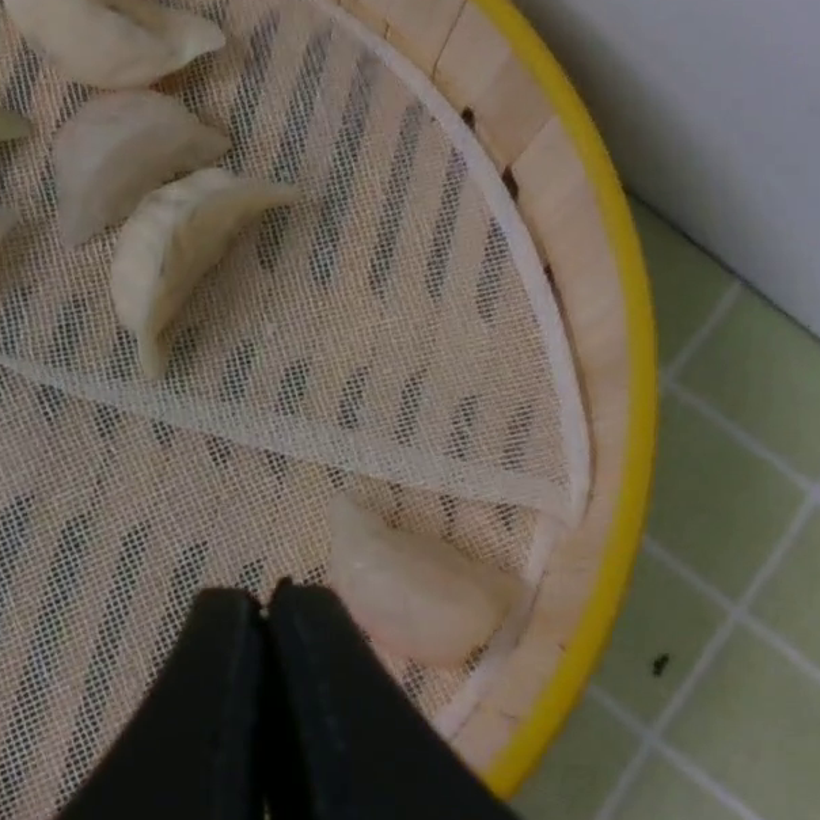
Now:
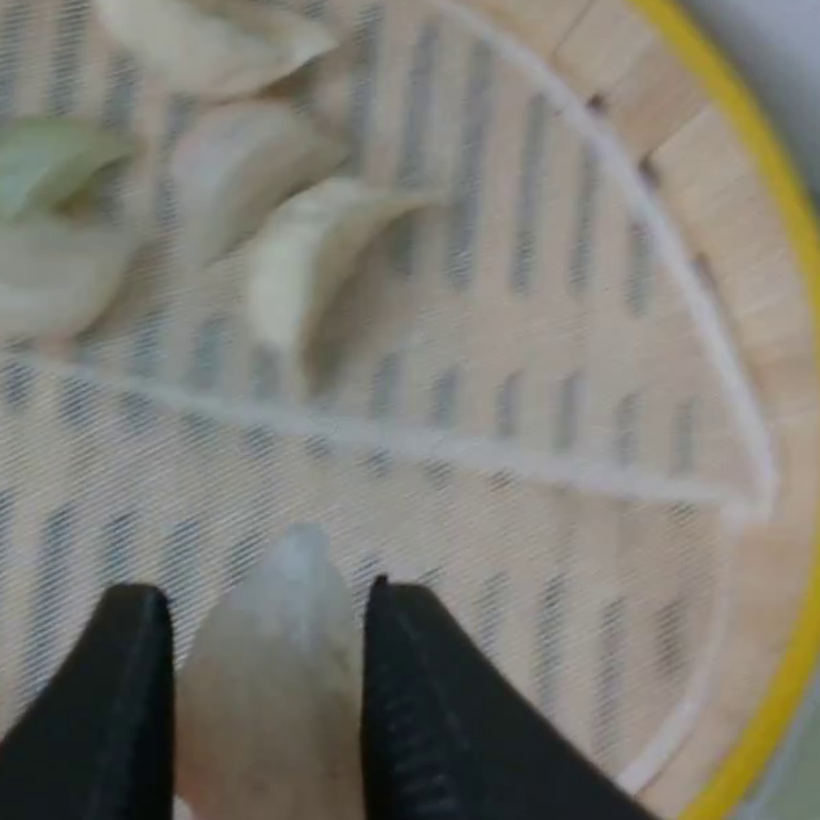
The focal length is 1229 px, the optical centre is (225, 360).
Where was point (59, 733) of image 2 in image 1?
on the gripper
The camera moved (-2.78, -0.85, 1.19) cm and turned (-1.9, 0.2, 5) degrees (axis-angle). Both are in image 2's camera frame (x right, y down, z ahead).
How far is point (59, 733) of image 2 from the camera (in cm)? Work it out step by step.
In image 1: it moves with the camera, so can't triangulate
Depth by eye ≈ 8.8 cm
